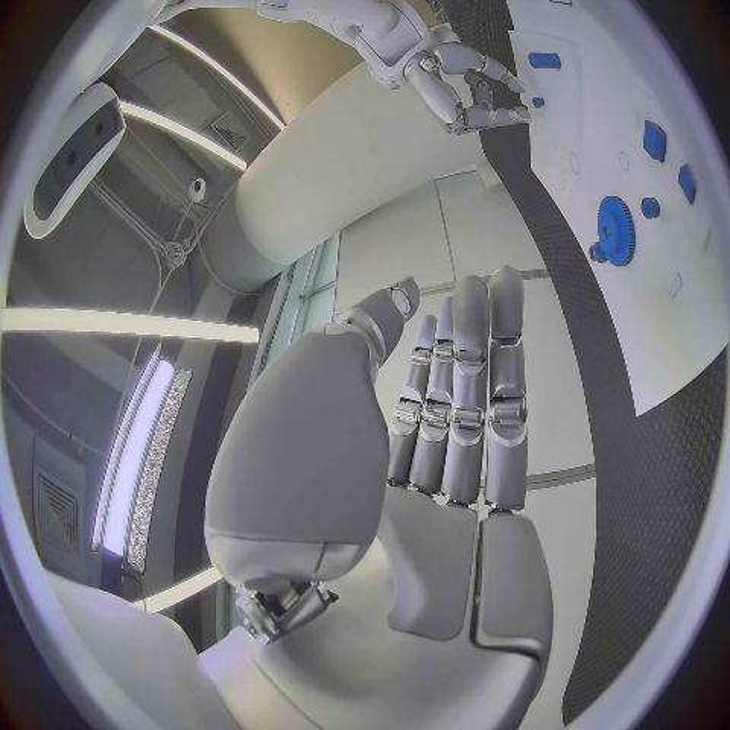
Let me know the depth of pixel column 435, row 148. 95.2 cm.
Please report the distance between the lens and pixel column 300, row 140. 91.5 cm.
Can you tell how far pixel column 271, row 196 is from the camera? 112.6 cm.
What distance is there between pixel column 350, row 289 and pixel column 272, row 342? 73.7 cm.
